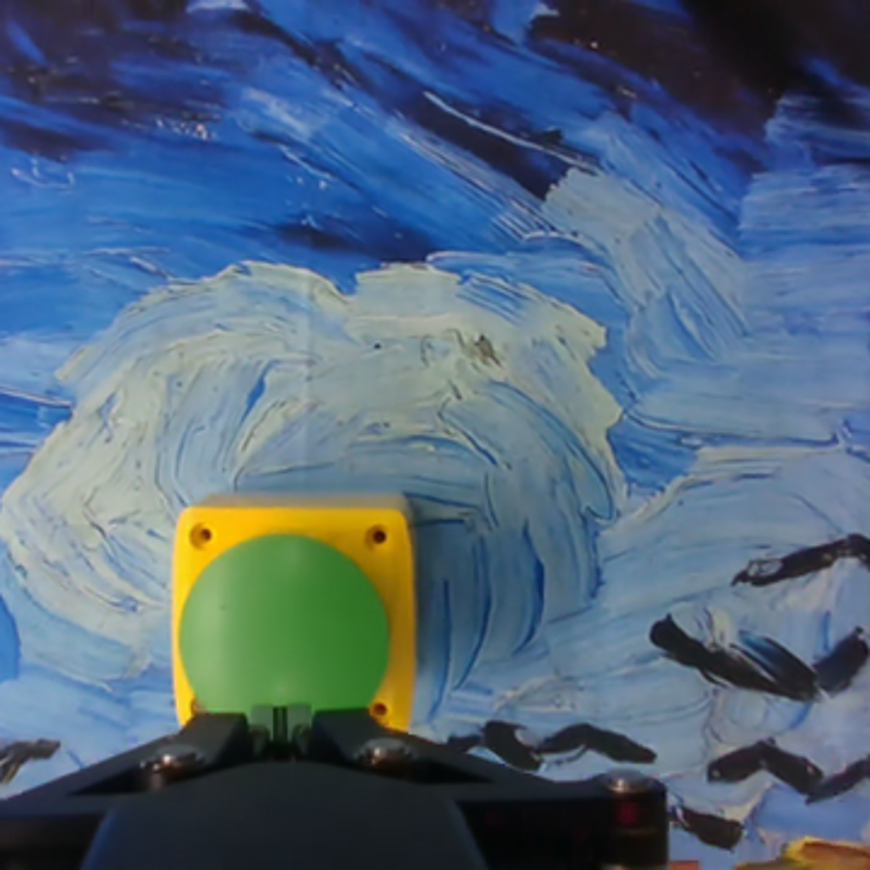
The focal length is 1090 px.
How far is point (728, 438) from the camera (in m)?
0.37
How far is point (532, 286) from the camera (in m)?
0.37
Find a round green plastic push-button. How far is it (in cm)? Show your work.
Location: (283, 624)
Edges: (179, 625), (384, 619)
Span in the image = √((384 - 179)² + (625 - 619)²) = 205 px
Physical span ≈ 5.7 cm
Distance from the camera = focal length · physical span / span in the image = 1090 · 5.7 / 205 = 30.3 cm
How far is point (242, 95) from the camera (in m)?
0.39
